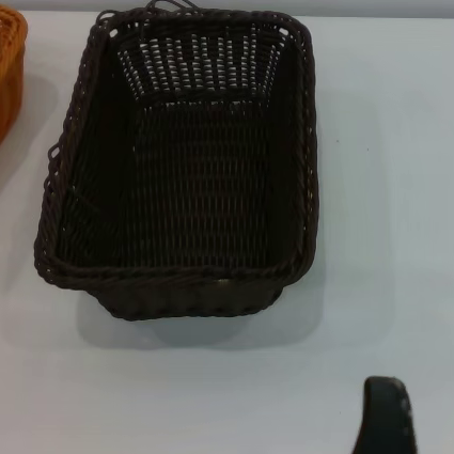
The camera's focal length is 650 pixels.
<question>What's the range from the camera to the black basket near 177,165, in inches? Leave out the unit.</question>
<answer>24.9</answer>
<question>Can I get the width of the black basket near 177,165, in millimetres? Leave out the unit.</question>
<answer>211</answer>
